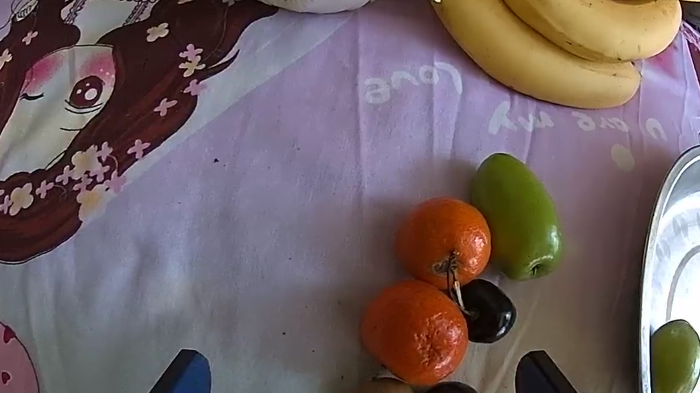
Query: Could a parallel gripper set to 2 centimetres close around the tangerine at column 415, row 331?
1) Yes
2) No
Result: 2
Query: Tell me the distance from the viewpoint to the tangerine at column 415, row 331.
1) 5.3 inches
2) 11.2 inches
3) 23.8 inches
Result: 1
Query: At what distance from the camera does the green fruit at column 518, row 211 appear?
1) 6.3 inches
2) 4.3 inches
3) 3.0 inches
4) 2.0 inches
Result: 1
